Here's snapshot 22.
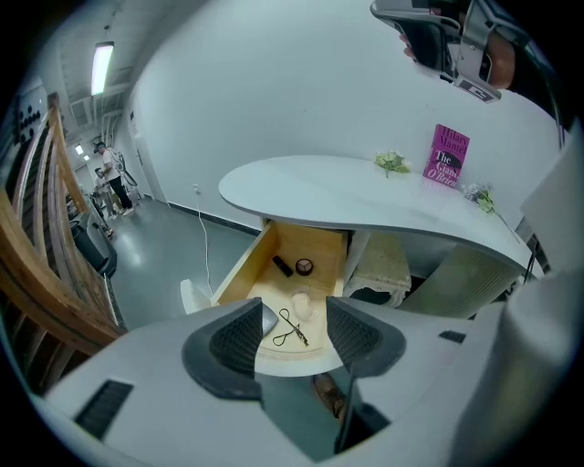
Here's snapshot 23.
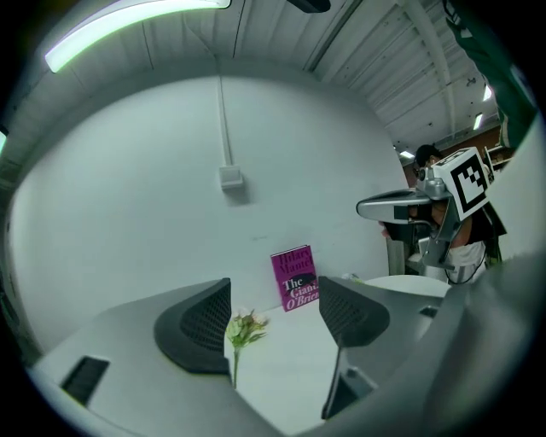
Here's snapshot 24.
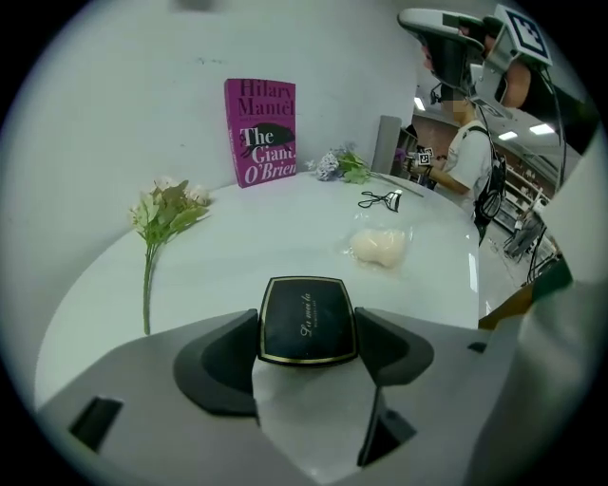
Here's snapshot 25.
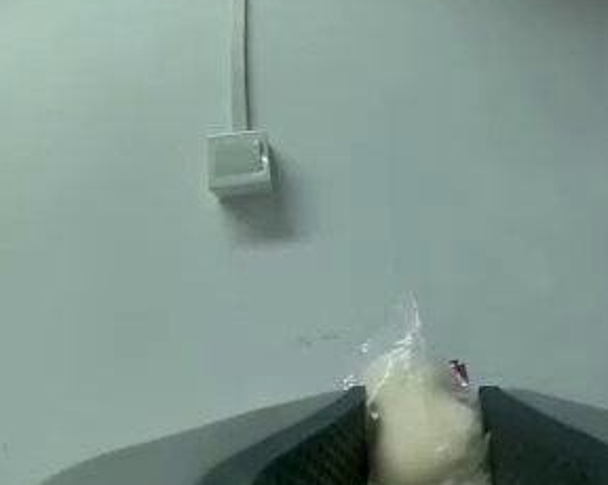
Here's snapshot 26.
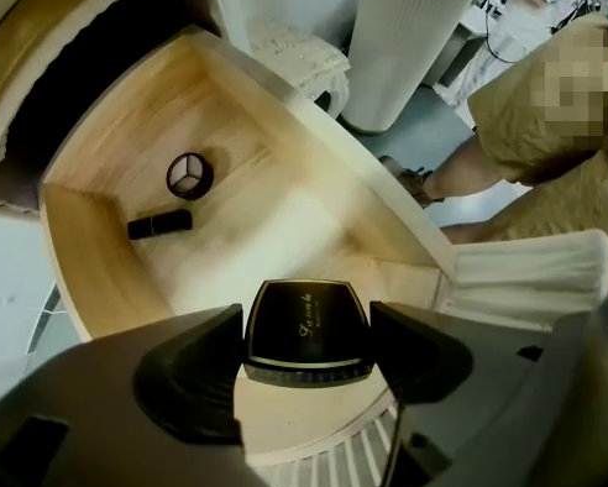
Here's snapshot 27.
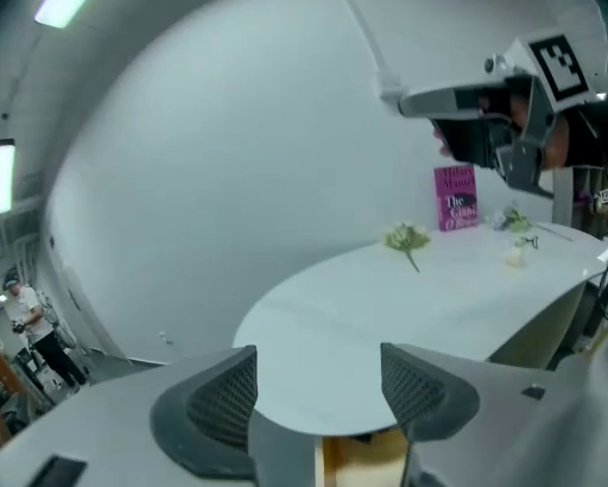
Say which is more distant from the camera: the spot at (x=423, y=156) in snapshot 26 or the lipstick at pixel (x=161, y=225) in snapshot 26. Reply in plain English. The spot at (x=423, y=156) in snapshot 26, by depth.
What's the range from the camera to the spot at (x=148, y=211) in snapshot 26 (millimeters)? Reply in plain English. Roughly 175 millimetres from the viewpoint.
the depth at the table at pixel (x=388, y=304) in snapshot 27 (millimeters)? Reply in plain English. 327 millimetres.
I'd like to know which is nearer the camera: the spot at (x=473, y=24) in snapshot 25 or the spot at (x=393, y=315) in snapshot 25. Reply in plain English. Pretty sure it's the spot at (x=393, y=315) in snapshot 25.
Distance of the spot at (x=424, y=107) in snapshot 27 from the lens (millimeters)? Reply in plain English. That's 129 millimetres.
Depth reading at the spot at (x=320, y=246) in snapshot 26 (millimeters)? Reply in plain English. Close to 181 millimetres.
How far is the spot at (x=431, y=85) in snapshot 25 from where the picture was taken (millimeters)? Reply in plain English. Approximately 523 millimetres.
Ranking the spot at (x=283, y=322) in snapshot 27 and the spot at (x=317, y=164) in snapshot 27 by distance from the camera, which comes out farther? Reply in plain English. The spot at (x=317, y=164) in snapshot 27 is deeper.
